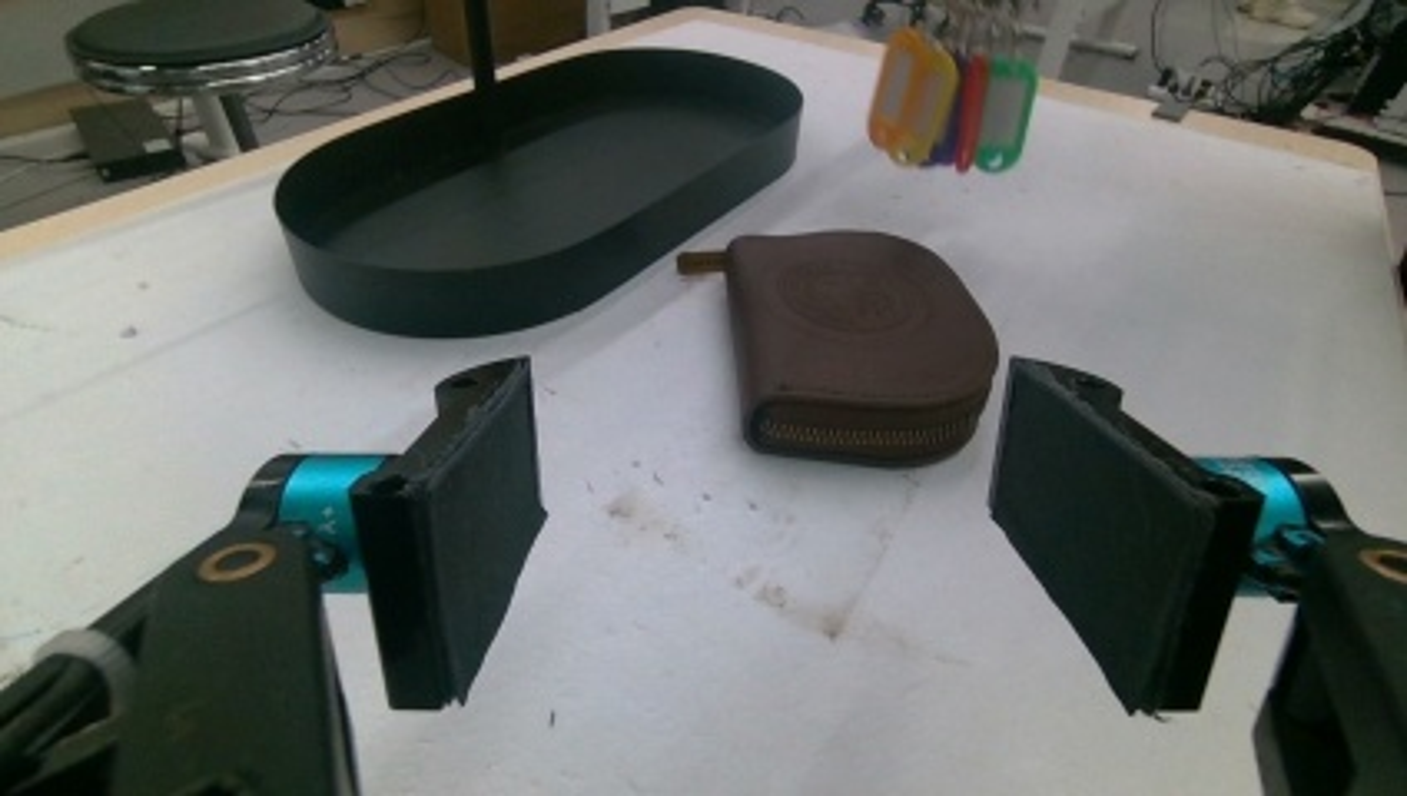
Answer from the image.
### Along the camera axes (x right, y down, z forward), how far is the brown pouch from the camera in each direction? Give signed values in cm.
(5.2, -2.3, 24.0)

